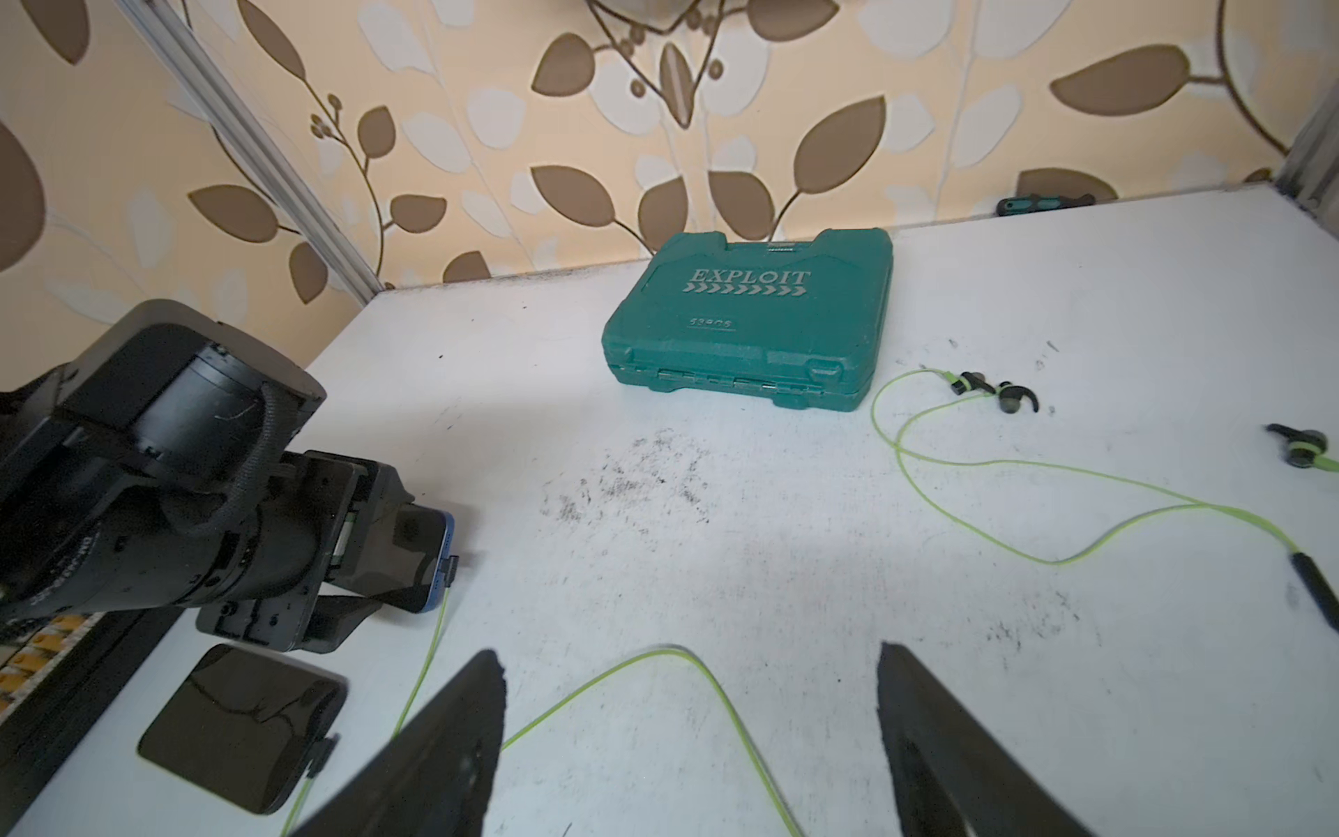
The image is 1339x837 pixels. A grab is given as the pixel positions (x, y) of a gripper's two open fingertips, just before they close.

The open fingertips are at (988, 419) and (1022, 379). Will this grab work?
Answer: Yes

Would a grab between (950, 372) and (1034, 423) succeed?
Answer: Yes

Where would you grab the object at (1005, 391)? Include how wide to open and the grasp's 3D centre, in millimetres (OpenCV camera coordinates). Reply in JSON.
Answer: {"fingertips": [[932, 373], [1057, 418]], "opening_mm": 89, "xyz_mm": [242, -11, 366]}

